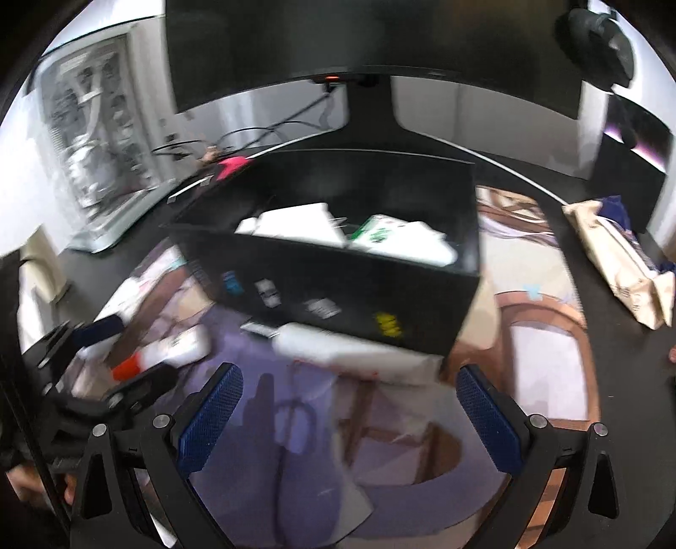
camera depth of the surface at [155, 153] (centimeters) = 31.8
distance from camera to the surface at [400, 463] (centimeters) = 9.9
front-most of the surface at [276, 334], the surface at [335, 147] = surface at [276, 334]
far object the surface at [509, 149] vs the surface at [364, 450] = surface at [509, 149]
